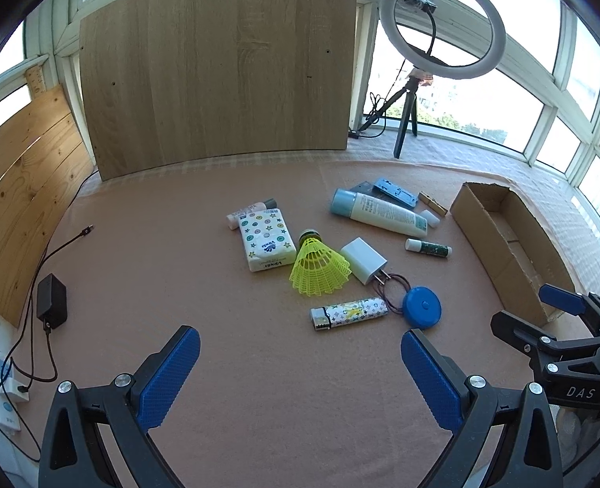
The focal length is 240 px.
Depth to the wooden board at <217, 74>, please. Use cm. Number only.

33.8

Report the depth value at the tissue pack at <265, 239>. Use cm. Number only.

27.1

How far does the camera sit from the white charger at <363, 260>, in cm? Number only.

26.6

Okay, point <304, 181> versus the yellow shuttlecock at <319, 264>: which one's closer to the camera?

yellow shuttlecock at <319, 264>

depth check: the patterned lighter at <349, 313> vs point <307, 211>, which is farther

point <307, 211>

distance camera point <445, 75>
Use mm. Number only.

346

